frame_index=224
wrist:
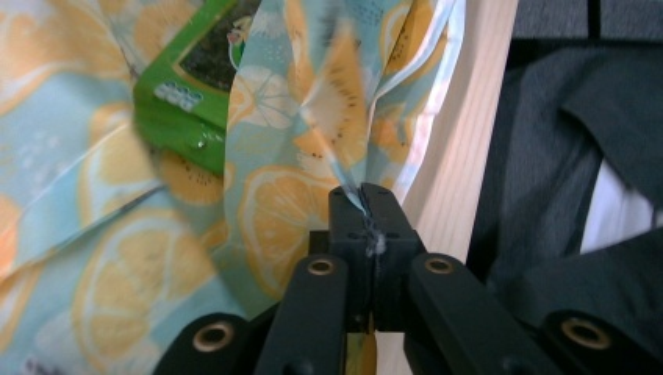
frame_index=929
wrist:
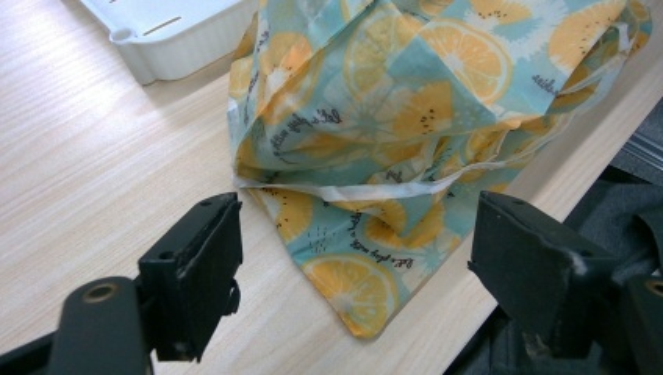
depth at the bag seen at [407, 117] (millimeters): 122
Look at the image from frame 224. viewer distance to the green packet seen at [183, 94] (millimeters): 176
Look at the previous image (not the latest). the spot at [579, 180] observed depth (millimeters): 211
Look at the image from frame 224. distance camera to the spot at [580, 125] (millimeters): 224
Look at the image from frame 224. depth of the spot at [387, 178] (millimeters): 157
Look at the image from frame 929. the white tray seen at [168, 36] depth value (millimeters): 217
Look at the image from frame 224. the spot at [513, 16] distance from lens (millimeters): 188
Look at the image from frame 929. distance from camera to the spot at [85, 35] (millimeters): 278
